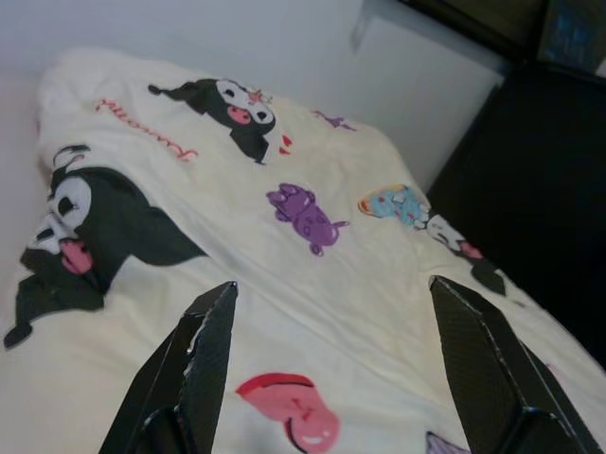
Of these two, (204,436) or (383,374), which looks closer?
(204,436)

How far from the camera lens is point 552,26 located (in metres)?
0.978

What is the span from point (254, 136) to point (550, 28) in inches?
34.03

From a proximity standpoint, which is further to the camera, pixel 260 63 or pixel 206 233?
pixel 260 63

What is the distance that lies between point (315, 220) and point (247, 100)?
31.1 centimetres

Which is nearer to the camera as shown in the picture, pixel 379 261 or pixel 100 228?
pixel 100 228

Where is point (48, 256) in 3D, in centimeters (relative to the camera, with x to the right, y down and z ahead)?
(-21.1, 2.4, 31.7)

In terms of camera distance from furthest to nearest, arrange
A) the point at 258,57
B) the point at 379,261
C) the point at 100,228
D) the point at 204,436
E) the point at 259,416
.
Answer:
the point at 258,57
the point at 379,261
the point at 100,228
the point at 259,416
the point at 204,436

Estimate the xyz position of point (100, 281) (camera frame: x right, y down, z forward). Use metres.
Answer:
(-0.159, 0.042, 0.301)

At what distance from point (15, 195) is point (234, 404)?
0.339 m

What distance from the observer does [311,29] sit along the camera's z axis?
0.807 m

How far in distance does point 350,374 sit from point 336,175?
0.372 m

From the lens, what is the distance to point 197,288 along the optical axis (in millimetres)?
313

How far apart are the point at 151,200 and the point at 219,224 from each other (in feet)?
0.232

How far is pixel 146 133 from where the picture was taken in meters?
0.510

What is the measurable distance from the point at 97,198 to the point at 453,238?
490 mm

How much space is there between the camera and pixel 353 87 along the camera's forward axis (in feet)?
2.992

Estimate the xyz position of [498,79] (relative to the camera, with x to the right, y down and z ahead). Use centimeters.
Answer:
(54.9, -42.2, 109.6)

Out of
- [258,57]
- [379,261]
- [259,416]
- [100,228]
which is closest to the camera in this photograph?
[259,416]

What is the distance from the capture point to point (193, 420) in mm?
74

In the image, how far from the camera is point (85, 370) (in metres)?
0.232

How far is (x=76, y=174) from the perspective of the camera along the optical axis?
360 millimetres

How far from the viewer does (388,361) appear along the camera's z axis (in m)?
0.343
